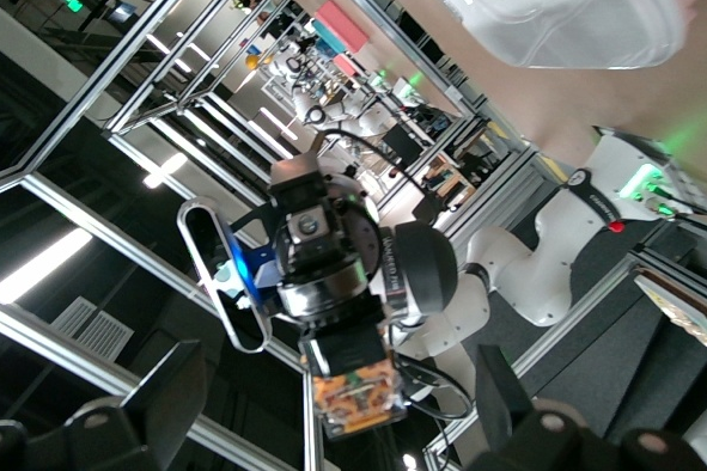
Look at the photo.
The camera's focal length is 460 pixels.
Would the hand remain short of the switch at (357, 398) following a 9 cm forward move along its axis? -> yes
